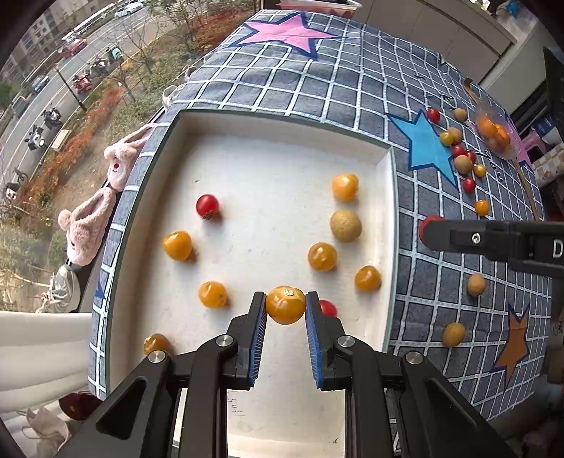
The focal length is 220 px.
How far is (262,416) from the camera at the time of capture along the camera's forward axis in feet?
0.456

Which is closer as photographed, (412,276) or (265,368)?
(265,368)

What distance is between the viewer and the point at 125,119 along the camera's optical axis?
1285 millimetres

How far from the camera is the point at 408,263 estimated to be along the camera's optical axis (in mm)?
190

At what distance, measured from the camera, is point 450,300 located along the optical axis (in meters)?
0.182

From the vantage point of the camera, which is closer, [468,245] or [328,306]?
[468,245]

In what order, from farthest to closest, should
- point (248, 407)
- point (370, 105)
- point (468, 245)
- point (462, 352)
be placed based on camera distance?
point (370, 105), point (462, 352), point (248, 407), point (468, 245)

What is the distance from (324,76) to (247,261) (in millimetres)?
270

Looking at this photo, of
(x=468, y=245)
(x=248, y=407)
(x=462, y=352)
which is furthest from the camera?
(x=462, y=352)

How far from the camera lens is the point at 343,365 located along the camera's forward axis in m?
0.068

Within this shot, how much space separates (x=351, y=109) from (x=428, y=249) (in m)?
0.189

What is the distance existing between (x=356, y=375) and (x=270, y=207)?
0.509 ft

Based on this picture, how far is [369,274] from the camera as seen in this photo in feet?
0.543

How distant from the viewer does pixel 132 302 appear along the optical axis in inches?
6.16

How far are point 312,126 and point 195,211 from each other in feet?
0.432

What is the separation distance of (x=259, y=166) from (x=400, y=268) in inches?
6.51

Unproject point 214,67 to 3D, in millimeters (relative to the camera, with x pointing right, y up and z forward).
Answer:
(-101, 241, 258)

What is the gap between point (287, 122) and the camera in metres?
0.191

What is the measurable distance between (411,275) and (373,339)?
75mm

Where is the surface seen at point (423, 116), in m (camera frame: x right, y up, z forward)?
(0.214, 0.176, 0.259)

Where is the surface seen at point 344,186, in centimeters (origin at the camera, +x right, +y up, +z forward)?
(5.3, 3.7, 18.3)

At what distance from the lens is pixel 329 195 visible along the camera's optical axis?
202 millimetres
